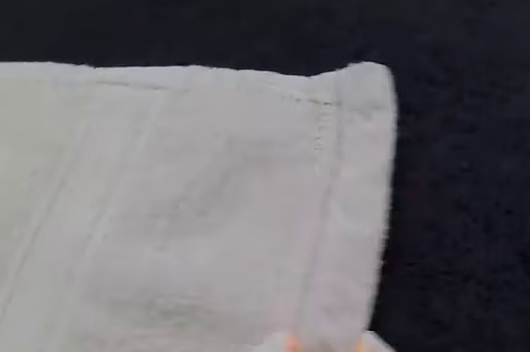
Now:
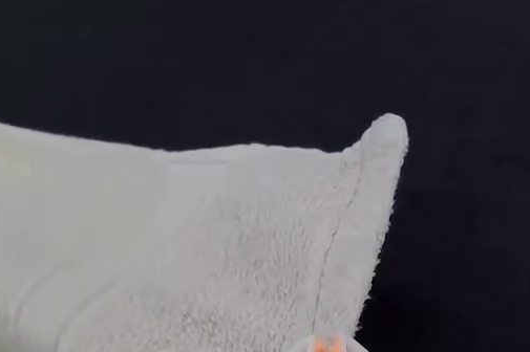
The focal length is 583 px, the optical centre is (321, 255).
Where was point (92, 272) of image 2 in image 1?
out of view
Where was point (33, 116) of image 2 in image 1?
out of view
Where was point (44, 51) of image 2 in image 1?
out of view
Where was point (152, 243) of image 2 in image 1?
out of view
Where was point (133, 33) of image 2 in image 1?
out of view
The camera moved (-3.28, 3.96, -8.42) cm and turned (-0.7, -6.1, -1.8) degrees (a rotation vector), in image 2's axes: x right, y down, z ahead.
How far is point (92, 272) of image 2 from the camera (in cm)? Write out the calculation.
In image 1: out of view, so can't triangulate
Depth ≈ 21.3 cm
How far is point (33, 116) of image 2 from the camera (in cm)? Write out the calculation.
In image 1: out of view, so can't triangulate
Depth ≈ 29.2 cm
